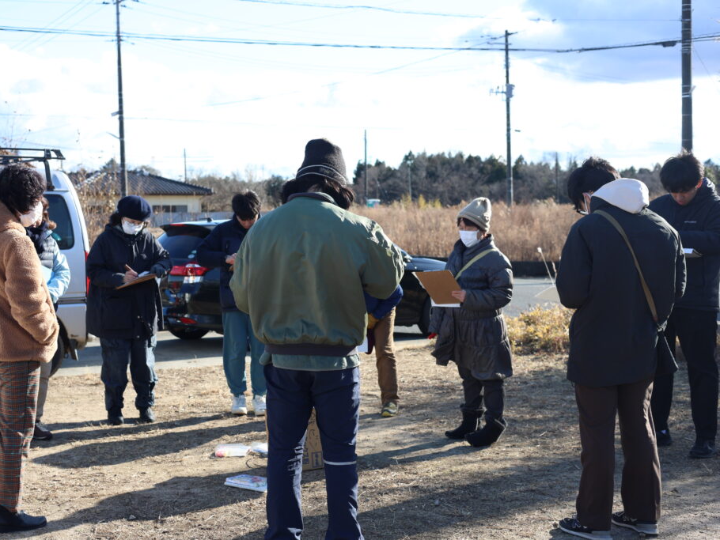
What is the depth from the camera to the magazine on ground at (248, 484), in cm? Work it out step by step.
Edge pixels: (225, 478), (267, 487)
Real size across the line of sight ≈ 26.9 cm
Size in pixels = √((267 - 225)² + (487 - 478)²) = 43 px
Focal length ≈ 800 px
Distance from the camera = focal length · real size / size in pixels = 800 · 26.9 / 43 = 500.5 cm
